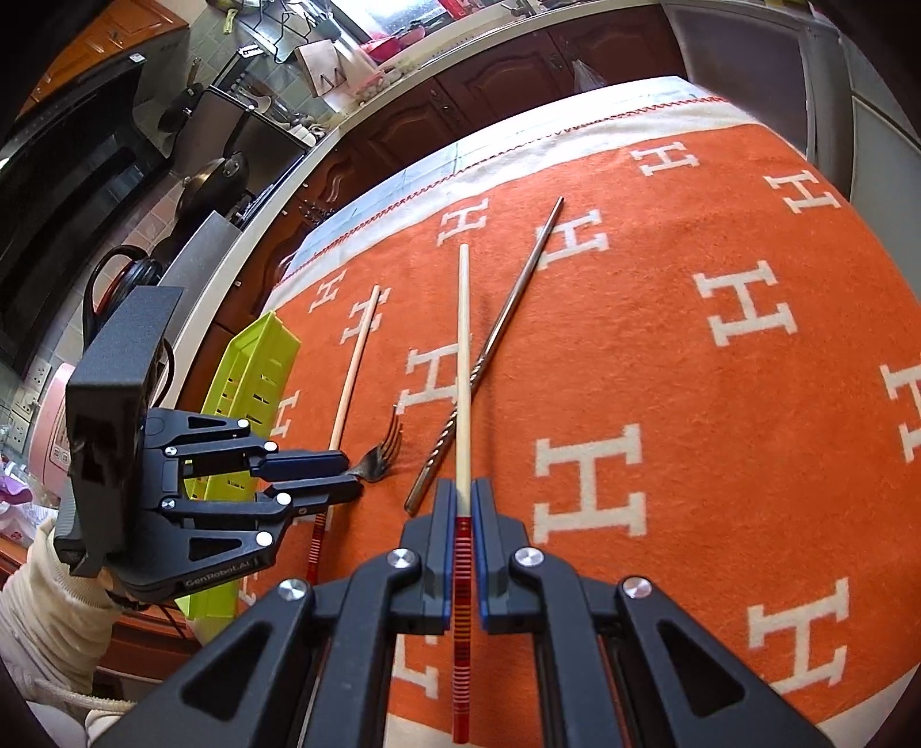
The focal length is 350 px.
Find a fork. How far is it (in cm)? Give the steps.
Position in the image: (379, 458)
Edges: (362, 479), (401, 424)
Size in pixels = sqrt((401 - 362)^2 + (479 - 424)^2) = 67 px
Real size ≈ 4.0 cm
Distance = focal length * real size / size in pixels = 350 * 4.0 / 67 = 20.9 cm
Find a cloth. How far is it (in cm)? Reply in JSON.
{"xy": [695, 411], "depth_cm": 11.8}
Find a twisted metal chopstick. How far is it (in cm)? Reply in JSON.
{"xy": [423, 481], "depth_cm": 16.9}
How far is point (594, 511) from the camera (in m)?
0.125
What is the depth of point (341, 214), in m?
0.506
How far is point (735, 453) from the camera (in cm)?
10.2
